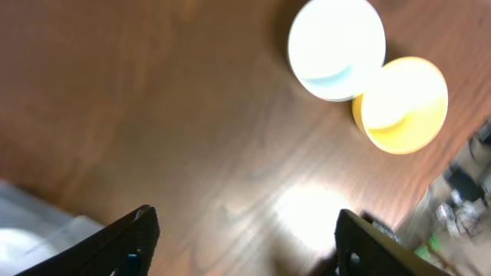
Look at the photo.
how much do i slide the jaws over and up or down so they're lined up on the white bowl near (336, 38)
A. 4.8 in left / 2.1 in down
B. 4.8 in right / 2.1 in down
C. 4.8 in right / 2.1 in up
D. 4.8 in left / 2.1 in up
C
How far is it from the fingertips to the yellow bowl near (400, 108)?
A. 33.0 in
B. 21.6 in
C. 14.2 in
C
Tool tip moves 7 in along its heading. Still short of the white bowl near (336, 38) afterwards?
A. No
B. Yes
B
